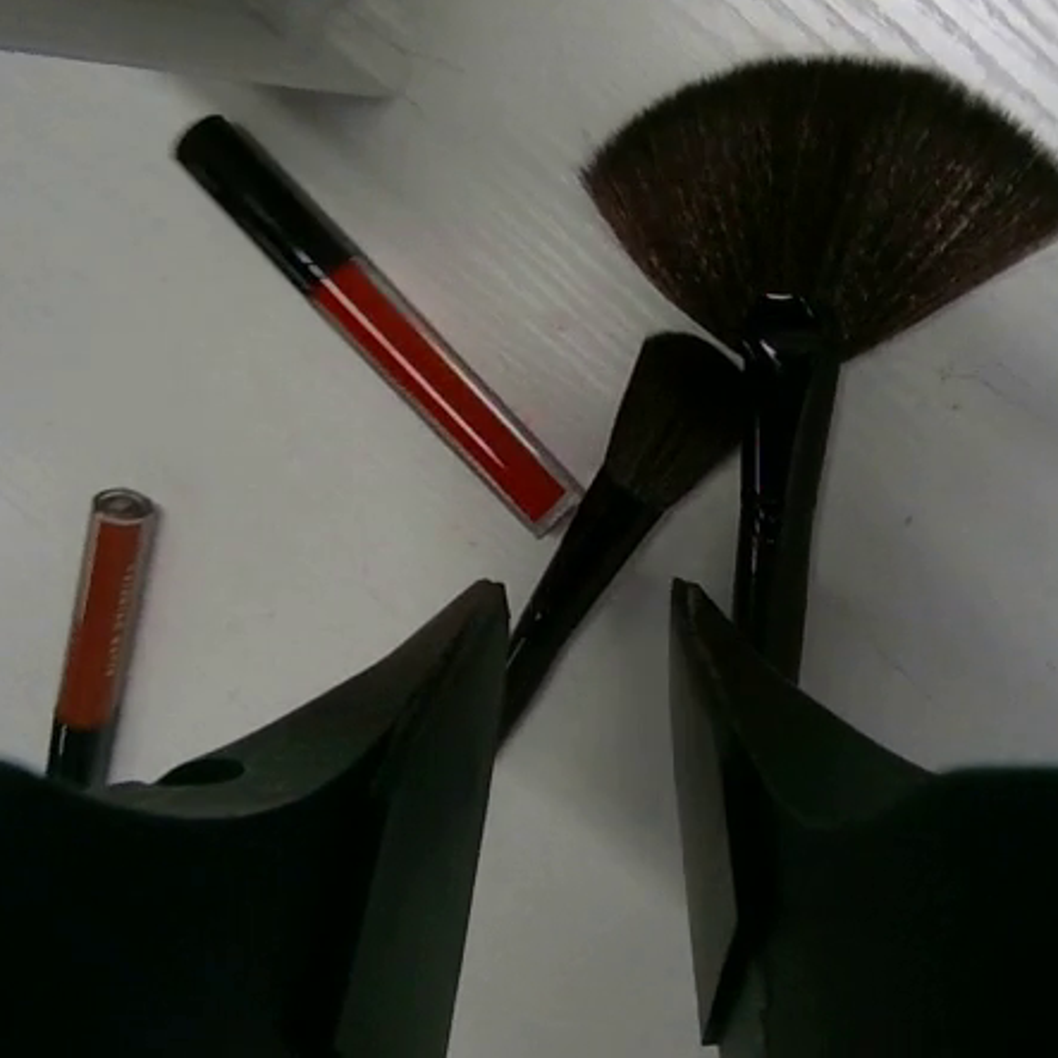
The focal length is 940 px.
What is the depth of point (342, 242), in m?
0.184
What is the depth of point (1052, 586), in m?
0.177
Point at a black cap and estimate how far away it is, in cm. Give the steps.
Location: (220, 156)
Endpoints: (193, 127), (330, 270)
Size in the image = sqrt((330 - 193)**2 + (270 - 127)**2) = 198 px
Physical size ~ 3.9 cm
Distance from the camera = focal length * physical size / size in the image = 940 * 3.9 / 198 = 18.5 cm
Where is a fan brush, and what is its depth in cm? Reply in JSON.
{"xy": [808, 204], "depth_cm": 16.2}
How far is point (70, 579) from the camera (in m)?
0.239
